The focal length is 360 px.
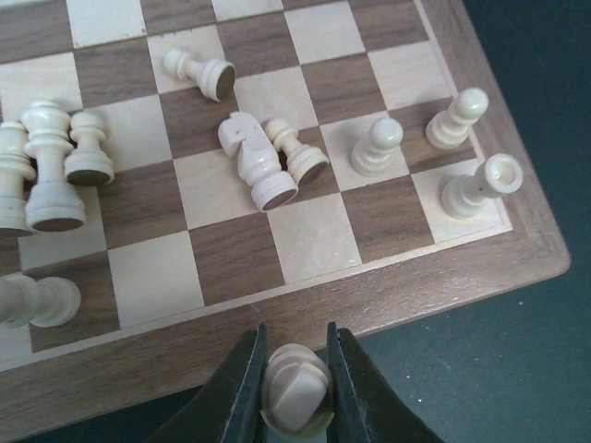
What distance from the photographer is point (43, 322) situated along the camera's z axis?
0.120m

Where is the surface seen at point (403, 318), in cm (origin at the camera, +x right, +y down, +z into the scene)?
(4.0, 3.6, 13.6)

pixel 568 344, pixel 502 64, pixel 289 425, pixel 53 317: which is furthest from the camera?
pixel 502 64

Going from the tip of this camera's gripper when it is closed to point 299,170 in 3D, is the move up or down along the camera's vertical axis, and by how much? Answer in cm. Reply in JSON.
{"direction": "up", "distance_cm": 5.3}

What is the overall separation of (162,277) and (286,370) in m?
0.081

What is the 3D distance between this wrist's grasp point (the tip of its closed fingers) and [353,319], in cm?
4.4

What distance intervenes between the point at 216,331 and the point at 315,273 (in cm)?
4.2

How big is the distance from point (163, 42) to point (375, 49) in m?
0.092

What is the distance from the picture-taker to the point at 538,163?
18.0 cm

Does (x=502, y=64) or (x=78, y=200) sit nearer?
(x=78, y=200)

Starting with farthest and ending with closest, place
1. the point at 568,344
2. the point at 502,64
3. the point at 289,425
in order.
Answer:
the point at 502,64, the point at 568,344, the point at 289,425

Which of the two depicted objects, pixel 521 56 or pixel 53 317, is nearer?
pixel 53 317

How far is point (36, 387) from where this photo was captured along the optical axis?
0.402 feet

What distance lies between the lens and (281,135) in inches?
5.38

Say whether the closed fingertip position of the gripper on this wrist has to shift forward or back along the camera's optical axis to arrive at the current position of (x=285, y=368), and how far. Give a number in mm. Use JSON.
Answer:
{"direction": "back", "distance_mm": 27}

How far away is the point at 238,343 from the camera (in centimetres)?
8.1

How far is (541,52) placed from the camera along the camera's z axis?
19.6 centimetres

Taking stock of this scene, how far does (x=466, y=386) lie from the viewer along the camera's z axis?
0.154 metres

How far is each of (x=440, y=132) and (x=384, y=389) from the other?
11.4 centimetres

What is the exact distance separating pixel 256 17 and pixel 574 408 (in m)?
0.220

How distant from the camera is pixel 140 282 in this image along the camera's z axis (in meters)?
0.132

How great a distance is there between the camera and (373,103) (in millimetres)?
154

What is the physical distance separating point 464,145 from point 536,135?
2.41 inches

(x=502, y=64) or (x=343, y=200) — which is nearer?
(x=343, y=200)

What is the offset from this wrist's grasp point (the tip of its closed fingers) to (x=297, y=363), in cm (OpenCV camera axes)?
(0.0, -0.6, -2.5)

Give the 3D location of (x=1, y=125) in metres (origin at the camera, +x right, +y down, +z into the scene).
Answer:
(-0.108, -0.036, 0.131)

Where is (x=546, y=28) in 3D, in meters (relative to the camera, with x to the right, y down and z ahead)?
(0.139, -0.109, 0.200)
